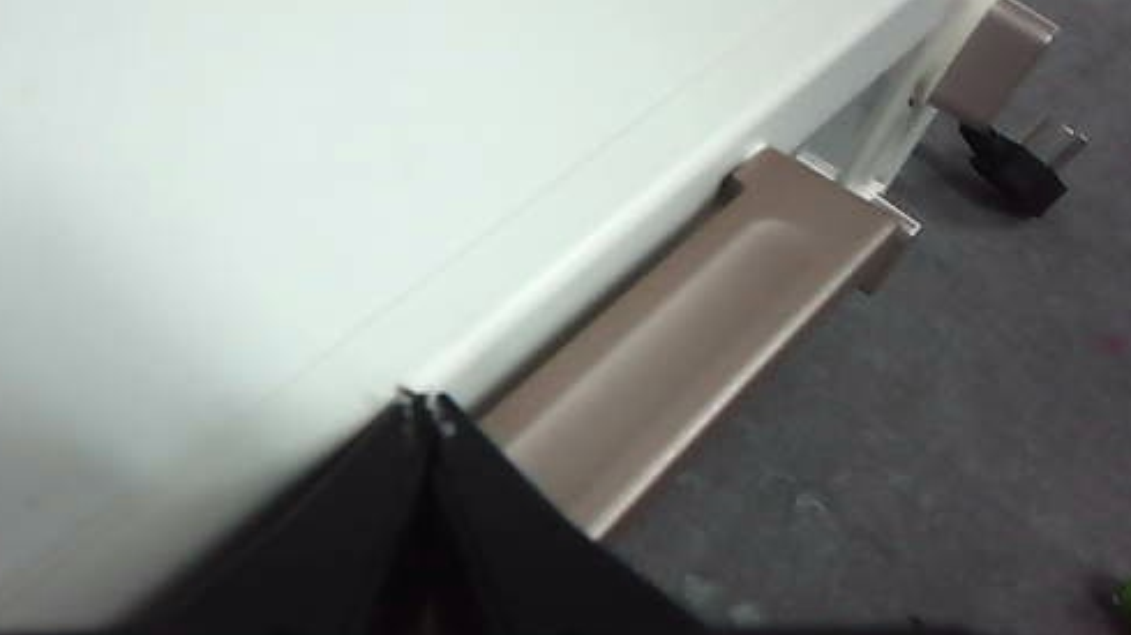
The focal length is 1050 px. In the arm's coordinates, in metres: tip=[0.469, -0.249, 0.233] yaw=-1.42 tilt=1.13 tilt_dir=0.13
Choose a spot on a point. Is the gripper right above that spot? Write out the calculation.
Point: pixel (428, 414)
Spot straight below the gripper: (432, 490)
Gap right in the picture: about 0.000 m
Gap up in the picture: about 0.004 m
Picture right, in the arm's axes = (cos(yaw), sin(yaw)) = (cos(-1.42), sin(-1.42)) = (0.150, -0.989)
Picture up, in the arm's axes = (-sin(yaw), cos(yaw)) = (0.989, 0.150)
Move = gap right * picture right + gap up * picture up = 0.000 * (0.150, -0.989) + 0.004 * (0.989, 0.150) = (0.004, 0.001) m
Goal = tip + move = (0.469, -0.249) + (0.004, 0.001) = (0.473, -0.248) m
Length of the move = sqrt(0.004^2 + 0.001^2) = 0.004 m
Lined up (within 0.02 m)? 0.004 < 0.02, so yes
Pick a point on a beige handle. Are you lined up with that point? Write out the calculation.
Beige handle: pixel (686, 333)
Spot straight below the gripper: (432, 490)
Gap right in the picture: about 0.041 m
Gap up in the picture: about 0.036 m
Picture right, in the arm's axes = (cos(yaw), sin(yaw)) = (cos(-1.42), sin(-1.42)) = (0.150, -0.989)
Picture up, in the arm's axes = (-sin(yaw), cos(yaw)) = (0.989, 0.150)
Move = gap right * picture right + gap up * picture up = 0.041 * (0.150, -0.989) + 0.036 * (0.989, 0.150) = (0.042, -0.035) m
Goal = tip + move = (0.469, -0.249) + (0.042, -0.035) = (0.511, -0.284) m
Length of the move = sqrt(0.042^2 + (-0.035)^2) = 0.055 m
Lined up (within 0.02 m)? 0.055 >= 0.02, so no
